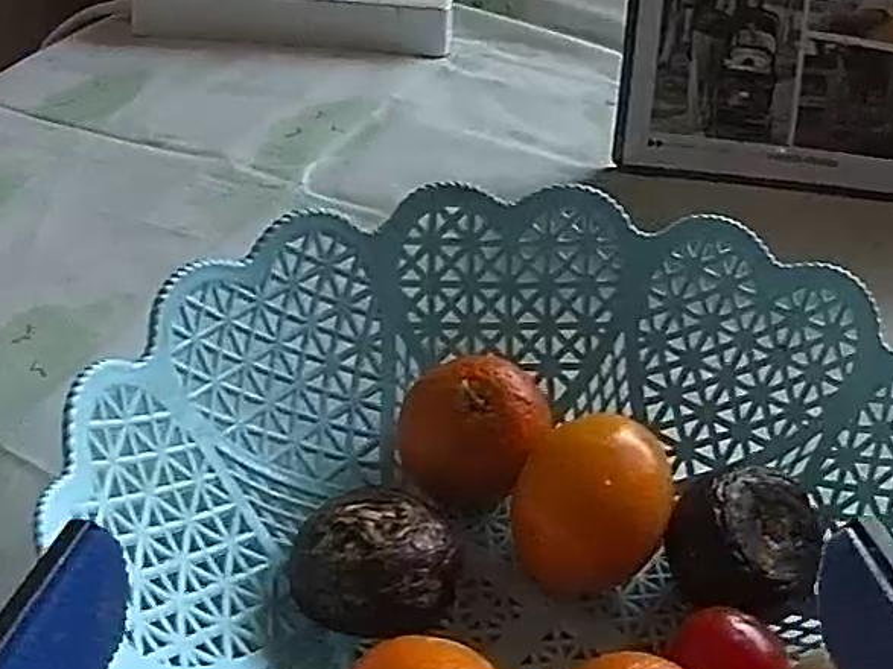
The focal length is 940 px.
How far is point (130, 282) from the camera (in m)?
0.31
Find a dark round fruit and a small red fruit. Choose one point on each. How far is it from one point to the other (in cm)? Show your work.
Dark round fruit: pixel (378, 554), depth: about 19.7 cm
Small red fruit: pixel (741, 663), depth: about 17.8 cm
Difference across the image: about 7.9 cm
Depth difference = 19.7 - 17.8 = 1.9 cm
Total distance = sqrt(difference across the image^2 + depth difference^2) = sqrt(7.9^2 + 1.9^2) = 8.1 cm
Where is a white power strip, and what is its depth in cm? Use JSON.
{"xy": [209, 5], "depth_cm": 50.7}
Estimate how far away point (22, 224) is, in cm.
33.9
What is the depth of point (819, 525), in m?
0.21
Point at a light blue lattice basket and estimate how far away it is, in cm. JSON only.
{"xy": [259, 403], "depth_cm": 23.4}
